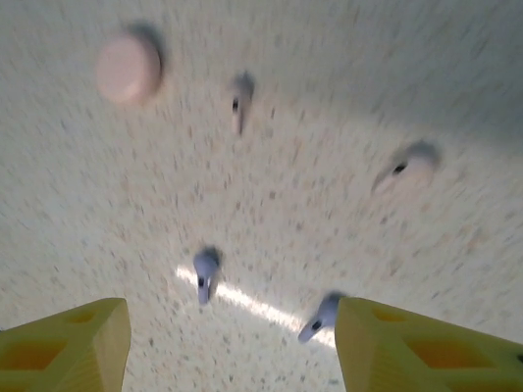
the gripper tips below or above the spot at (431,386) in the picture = above
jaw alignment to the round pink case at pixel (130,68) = 64 mm to the left, 25 mm up
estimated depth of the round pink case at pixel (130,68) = 246 mm
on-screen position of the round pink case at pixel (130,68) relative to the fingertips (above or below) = above
